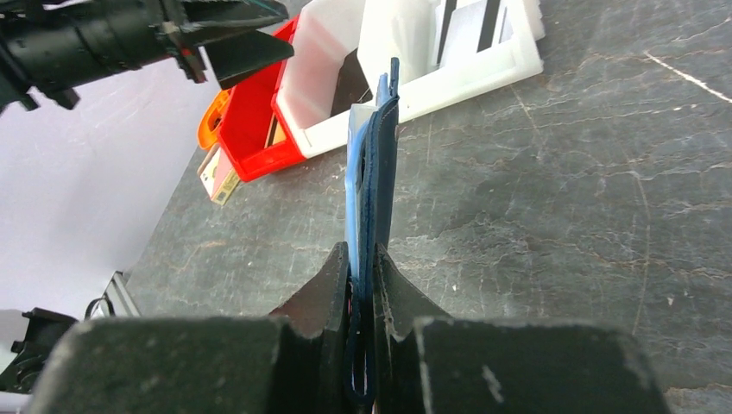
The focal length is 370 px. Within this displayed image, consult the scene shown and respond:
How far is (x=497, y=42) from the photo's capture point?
30.6cm

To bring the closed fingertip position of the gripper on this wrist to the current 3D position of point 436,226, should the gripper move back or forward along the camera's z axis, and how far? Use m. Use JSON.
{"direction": "forward", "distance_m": 0.142}

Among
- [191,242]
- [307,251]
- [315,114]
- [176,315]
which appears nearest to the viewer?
[307,251]

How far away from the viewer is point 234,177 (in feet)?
1.763

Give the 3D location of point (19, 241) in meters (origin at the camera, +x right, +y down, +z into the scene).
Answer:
(-0.586, 0.057, 0.629)

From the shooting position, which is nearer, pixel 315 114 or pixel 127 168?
pixel 315 114

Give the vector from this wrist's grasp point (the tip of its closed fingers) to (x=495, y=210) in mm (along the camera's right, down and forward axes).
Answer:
(95, -15, 114)

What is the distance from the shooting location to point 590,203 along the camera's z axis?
0.225 m

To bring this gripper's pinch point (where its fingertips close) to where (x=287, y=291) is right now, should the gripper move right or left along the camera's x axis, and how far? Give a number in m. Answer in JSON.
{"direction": "left", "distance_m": 0.076}

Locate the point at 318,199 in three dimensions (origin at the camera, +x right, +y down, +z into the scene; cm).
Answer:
(-4.9, -0.9, 40.3)

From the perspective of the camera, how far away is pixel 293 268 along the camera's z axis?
385mm

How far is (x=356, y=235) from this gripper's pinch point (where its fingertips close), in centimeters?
4.0

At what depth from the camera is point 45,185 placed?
638 millimetres

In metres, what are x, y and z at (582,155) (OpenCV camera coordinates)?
(0.141, -0.034, 0.239)

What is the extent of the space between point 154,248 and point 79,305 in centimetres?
20.8

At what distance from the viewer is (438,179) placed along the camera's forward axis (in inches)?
12.10

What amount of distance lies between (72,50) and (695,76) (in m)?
0.426

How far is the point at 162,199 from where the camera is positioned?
2.508ft

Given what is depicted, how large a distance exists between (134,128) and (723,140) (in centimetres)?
82.1

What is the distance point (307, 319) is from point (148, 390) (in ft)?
0.147

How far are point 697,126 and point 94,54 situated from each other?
414 mm

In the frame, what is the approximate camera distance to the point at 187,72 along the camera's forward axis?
0.316m

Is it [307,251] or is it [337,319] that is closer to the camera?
[337,319]

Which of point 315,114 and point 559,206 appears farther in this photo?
point 315,114

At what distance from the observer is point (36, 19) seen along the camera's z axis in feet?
0.921

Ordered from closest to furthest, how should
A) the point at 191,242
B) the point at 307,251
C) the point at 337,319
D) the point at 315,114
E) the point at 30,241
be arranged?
the point at 337,319
the point at 307,251
the point at 315,114
the point at 191,242
the point at 30,241
